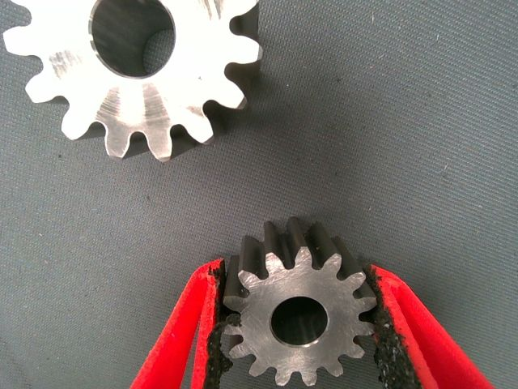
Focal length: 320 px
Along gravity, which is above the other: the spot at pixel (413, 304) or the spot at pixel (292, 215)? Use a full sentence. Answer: The one that's higher is the spot at pixel (413, 304).
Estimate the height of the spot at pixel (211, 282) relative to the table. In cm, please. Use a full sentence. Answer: Relative to the table, the height of the spot at pixel (211, 282) is 2.3 cm.
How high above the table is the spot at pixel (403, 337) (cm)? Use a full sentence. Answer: Relative to the table, the height of the spot at pixel (403, 337) is 4.2 cm.
